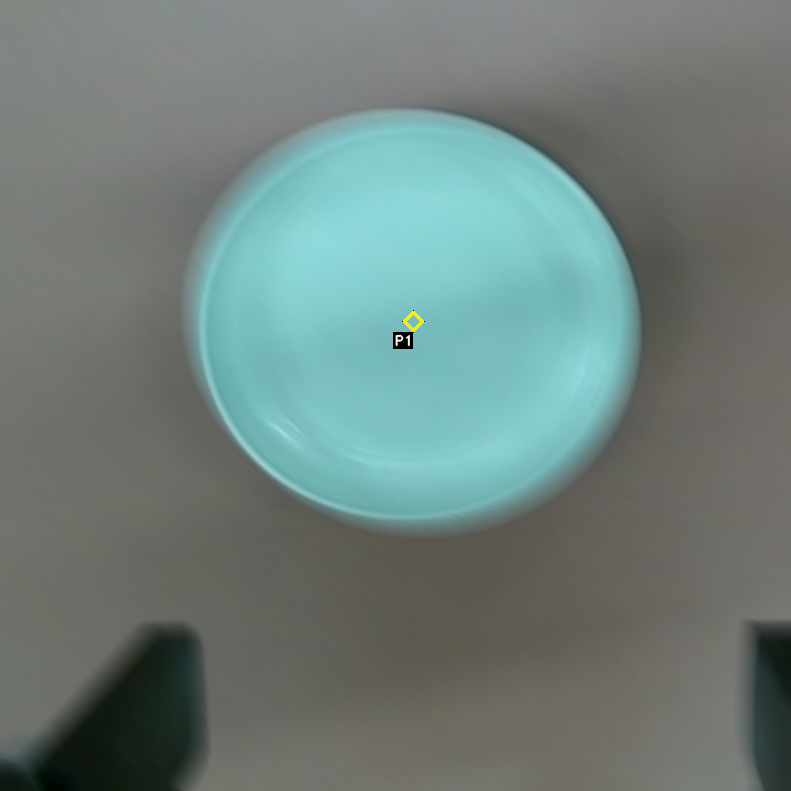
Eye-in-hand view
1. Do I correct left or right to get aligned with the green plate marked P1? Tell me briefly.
Left, that's it.
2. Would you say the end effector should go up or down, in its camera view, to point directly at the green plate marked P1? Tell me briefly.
Should be up.
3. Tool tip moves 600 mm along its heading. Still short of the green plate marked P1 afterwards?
nope
